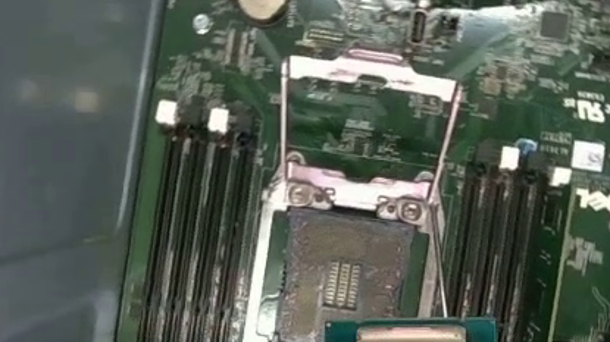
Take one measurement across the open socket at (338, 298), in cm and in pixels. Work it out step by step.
True size ≈ 7.7 cm
Edge pixels: (250, 286), (432, 311)
Size in pixels = √((432 − 250)² + (311 − 286)²) = 184 px
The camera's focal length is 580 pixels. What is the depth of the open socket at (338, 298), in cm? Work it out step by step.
Distance from the camera = focal length × true size / size in pixels = 580 × 7.7 / 184 = 24.3 cm
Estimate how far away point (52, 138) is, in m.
0.178
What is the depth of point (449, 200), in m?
0.246
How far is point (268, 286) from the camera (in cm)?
24.3
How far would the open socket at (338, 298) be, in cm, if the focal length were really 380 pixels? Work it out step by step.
Distance from the camera = focal length × true size / size in pixels = 380 × 7.7 / 184 = 15.9 cm
